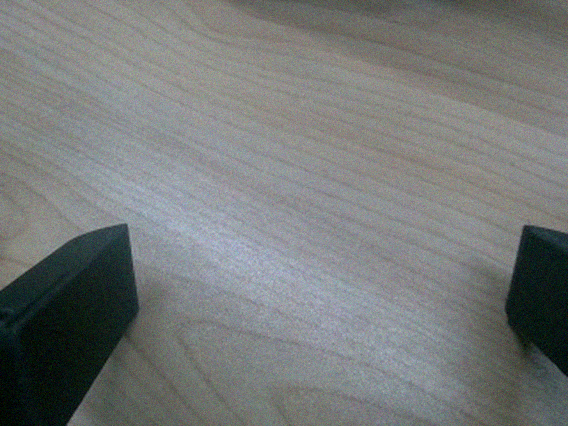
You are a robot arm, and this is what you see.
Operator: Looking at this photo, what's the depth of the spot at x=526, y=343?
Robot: 0.095 meters.
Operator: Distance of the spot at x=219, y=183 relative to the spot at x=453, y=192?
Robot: 0.071 meters.
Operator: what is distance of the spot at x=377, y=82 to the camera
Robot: 0.136 meters.
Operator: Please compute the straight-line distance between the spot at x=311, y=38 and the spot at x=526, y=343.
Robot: 0.123 meters.
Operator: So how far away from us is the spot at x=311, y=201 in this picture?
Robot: 0.115 meters.
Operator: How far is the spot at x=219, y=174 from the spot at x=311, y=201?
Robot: 0.030 meters.
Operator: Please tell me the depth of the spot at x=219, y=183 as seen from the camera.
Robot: 0.119 meters.
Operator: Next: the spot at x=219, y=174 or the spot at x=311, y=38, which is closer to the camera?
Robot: The spot at x=219, y=174.
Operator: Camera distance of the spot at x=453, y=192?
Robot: 0.115 meters.
